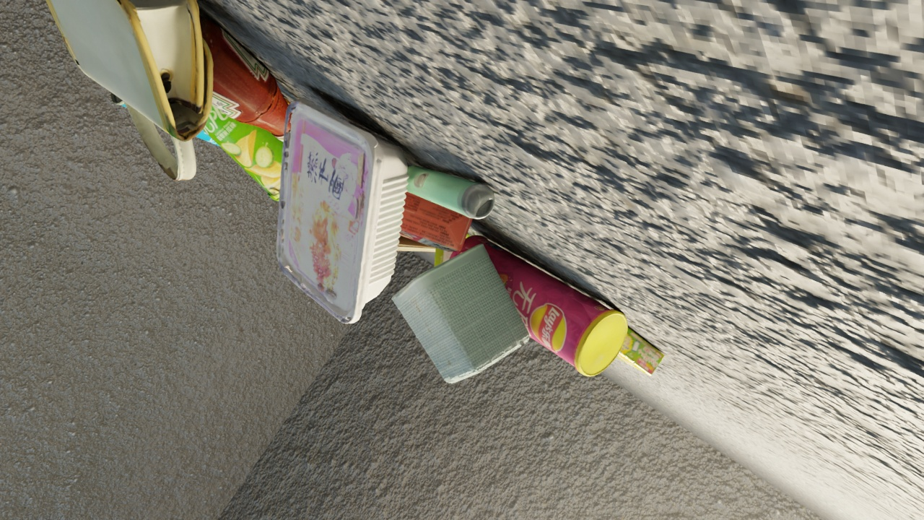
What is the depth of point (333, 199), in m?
0.566
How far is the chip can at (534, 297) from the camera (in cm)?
71.5
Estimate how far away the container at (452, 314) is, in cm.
68.6
